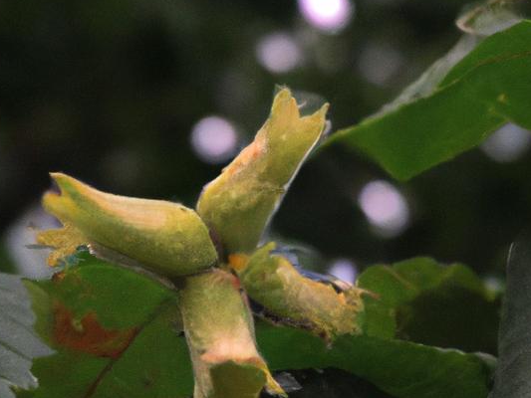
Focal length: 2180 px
1. What is the real-world size of the brown spot on leaf at (89, 334) at its longest?
~1.5 centimeters
2. How far do you reckon the nut in husk at (127, 229) is from the brown spot on leaf at (89, 334)?
~2.9 centimeters
3. From this vantage point, how far off is the brown spot on leaf at (89, 334)?
~41.6 centimeters
